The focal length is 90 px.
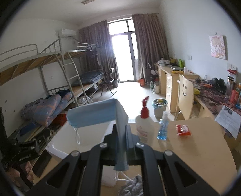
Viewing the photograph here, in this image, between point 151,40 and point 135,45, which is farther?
point 135,45

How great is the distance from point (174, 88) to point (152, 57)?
2.029m

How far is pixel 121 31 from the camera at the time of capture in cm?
291.6

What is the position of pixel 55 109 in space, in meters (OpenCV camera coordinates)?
(-1.071, 0.183, 1.270)

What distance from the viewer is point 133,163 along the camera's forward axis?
62 millimetres

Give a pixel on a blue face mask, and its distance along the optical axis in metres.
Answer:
(96, 112), 0.115 metres

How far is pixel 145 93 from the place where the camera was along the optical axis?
2562mm

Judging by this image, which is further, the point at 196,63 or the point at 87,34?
the point at 87,34

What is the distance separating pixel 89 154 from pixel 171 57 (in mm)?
3184

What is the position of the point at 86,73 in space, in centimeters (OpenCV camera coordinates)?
(-133.8, -95.8, 342.9)

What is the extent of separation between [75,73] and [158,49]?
10.521 feet

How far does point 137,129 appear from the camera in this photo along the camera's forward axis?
296 mm

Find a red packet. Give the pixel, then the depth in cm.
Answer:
(183, 130), 31.2 cm

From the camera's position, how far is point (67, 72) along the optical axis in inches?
109.60

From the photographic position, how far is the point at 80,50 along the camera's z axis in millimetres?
2025

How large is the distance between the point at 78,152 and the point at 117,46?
3711 mm

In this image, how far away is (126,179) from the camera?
0.684 ft

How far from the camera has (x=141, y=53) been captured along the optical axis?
295.4cm

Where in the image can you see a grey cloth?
(133, 187)

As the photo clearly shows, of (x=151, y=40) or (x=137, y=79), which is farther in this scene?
(x=137, y=79)

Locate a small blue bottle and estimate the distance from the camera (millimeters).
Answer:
[163,129], 313 millimeters
